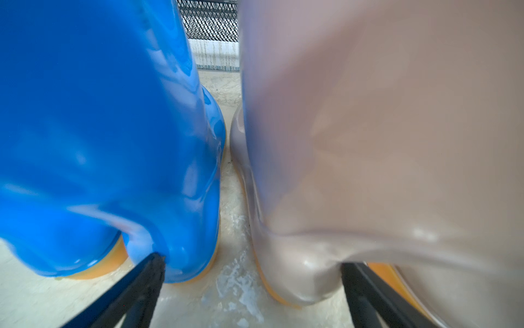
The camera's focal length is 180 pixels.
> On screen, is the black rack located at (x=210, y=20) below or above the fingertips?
above
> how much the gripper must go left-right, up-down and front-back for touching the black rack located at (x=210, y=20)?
82 millimetres left, 150 millimetres up and 359 millimetres forward
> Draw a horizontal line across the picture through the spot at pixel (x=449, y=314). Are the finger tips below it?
no
